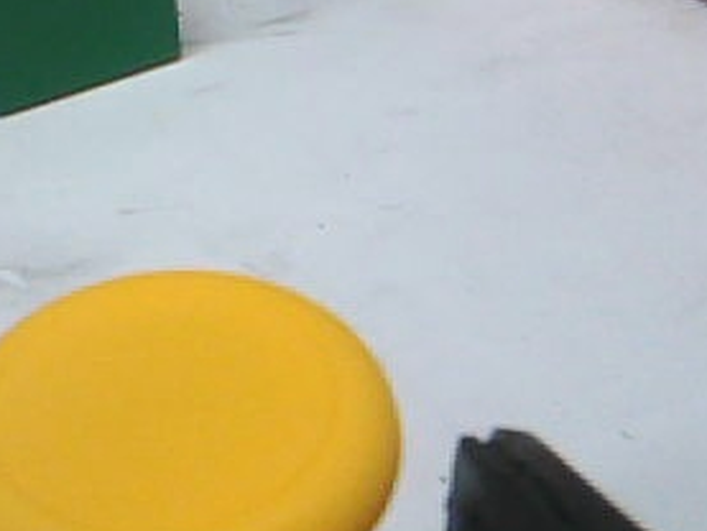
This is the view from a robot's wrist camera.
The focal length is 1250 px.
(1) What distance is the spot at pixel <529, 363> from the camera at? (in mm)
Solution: Its depth is about 214 mm.
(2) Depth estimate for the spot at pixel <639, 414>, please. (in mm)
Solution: About 205 mm.
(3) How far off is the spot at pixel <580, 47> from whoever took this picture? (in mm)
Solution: That's 294 mm.
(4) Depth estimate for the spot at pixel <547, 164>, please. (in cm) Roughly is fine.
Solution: I'd estimate 26 cm.
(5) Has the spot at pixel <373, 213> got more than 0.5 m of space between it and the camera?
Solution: No
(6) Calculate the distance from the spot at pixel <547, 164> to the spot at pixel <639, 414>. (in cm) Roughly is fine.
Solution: roughly 7 cm
